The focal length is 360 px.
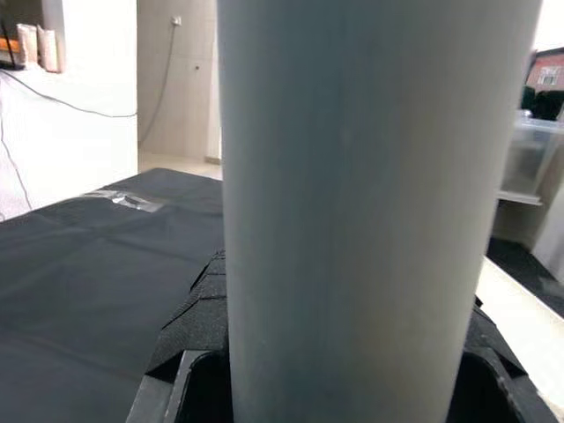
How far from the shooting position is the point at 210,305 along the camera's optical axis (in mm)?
71

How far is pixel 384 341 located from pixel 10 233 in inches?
23.38

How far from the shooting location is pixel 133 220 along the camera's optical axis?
0.612m

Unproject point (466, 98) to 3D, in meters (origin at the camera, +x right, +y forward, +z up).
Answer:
(0.023, 0.044, 0.013)

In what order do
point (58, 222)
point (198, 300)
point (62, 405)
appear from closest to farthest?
point (198, 300)
point (62, 405)
point (58, 222)

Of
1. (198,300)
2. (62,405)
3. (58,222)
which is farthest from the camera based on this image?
(58,222)

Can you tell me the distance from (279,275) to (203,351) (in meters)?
0.021

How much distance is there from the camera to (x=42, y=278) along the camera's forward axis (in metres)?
0.409

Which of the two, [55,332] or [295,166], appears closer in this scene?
[295,166]

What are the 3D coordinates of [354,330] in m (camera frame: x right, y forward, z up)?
(0.011, 0.054, -0.019)

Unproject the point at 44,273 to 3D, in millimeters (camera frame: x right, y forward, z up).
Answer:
(-279, 417, -80)

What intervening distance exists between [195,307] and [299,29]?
0.054 metres

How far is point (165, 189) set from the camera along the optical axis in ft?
2.670

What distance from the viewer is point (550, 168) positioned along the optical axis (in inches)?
24.81

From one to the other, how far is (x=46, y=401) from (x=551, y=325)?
49.1 centimetres

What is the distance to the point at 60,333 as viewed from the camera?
0.327 metres

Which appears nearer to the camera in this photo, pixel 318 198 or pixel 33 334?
pixel 318 198

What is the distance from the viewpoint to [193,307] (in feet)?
0.234

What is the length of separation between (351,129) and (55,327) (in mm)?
385

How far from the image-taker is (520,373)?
0.063m

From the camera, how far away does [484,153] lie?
0.047m

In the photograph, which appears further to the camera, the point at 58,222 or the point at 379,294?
the point at 58,222

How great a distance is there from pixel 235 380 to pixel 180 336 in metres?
0.013
